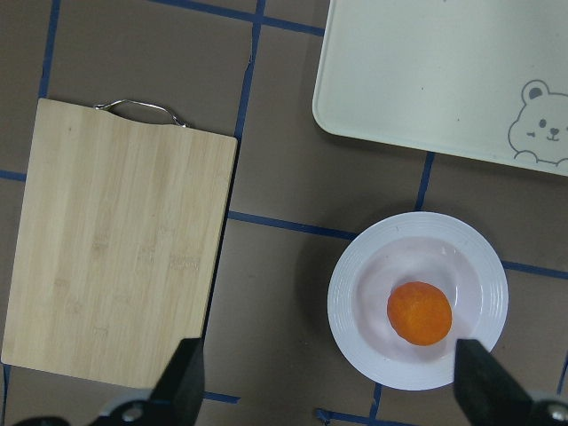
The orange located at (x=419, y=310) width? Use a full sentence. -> The orange located at (x=419, y=310) measures 7.1 centimeters across.
